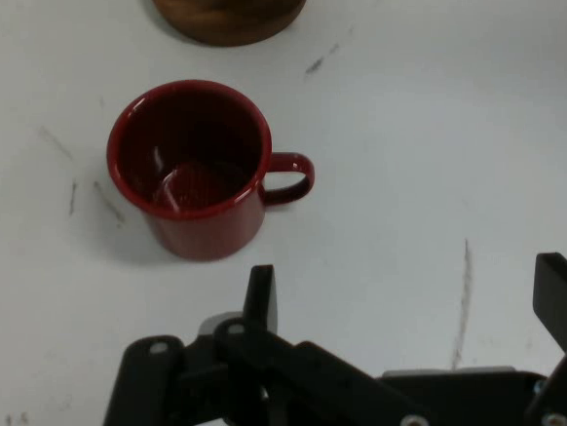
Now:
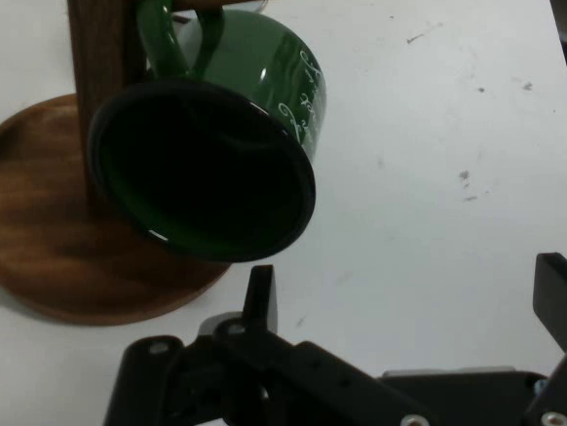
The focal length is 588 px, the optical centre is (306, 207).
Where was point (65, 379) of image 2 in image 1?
[227, 73]
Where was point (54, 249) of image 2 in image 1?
[203, 9]
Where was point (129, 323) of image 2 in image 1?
[253, 44]
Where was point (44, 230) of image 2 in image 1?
[195, 0]
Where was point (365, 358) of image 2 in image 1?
[394, 45]
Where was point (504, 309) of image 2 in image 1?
[485, 7]
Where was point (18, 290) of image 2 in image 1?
[191, 32]
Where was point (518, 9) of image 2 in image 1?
out of view
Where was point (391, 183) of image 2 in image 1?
out of view
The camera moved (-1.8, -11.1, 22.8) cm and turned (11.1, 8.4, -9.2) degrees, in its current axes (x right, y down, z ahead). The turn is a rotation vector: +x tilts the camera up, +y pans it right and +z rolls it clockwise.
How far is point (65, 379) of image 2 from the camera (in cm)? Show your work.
Same point in image 1: (227, 73)
Lens distortion: small
Without the rotation = (227, 73) rotated by (-11.1, -8.4, 9.2) degrees = (154, 169)
Parallax in y = 169 - 379 = -210 px
Pixels from centre = 169 - 207 = -38 px
Depth = (focal length * move down - pixels from centre * move ahead) / parallax = (588 * (-11.1) - (-38) * 22.8) / (-210) = (-6526.8 - (-866.4)) / (-210) = -5660.4 / (-210) = 27.0 cm
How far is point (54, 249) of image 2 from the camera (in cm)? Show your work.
Same point in image 1: (203, 9)
Lens distortion: small
Without the rotation = (203, 9) rotated by (-11.1, -8.4, 9.2) degrees = (143, 105)
Parallax in y = 105 - 249 = -144 px
Pixels from centre = 105 - 207 = -102 px
Depth = (focal length * move down - pixels from centre * move ahead) / parallax = (588 * (-11.1) - (-102) * 22.8) / (-144) = (-6526.8 - (-2325.6)) / (-144) = -4201.2 / (-144) = 29.2 cm
